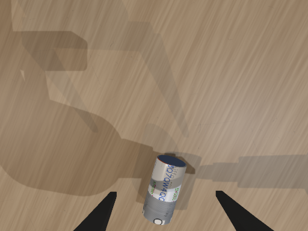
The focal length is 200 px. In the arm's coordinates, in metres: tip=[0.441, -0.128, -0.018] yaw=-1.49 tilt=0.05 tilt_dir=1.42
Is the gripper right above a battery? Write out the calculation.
Battery: at (163, 189)
Going straight down, the gripper lands at: (166, 188)
Gap right in the picture ≈ -0.001 m
Gap up in the picture ≈ -0.002 m
Picture right, in the arm's axes = (cos(yaw), sin(yaw)) = (cos(-1.49), sin(-1.49)) = (0.081, -0.997)
Picture up, in the arm's axes = (-sin(yaw), cos(yaw)) = (0.997, 0.081)
Move = gap right × picture right + gap up × picture up = -0.001 × (0.081, -0.997) + (-0.002) × (0.997, 0.081) = (-0.002, 0.001) m
Target = tip + move = (0.441, -0.128) + (-0.002, 0.001) = (0.439, -0.127) m
Distance to move = √((-0.002)² + 0.001²) = 0.002 m
Lined up (within 0.02 m)? 0.002 < 0.02, so yes
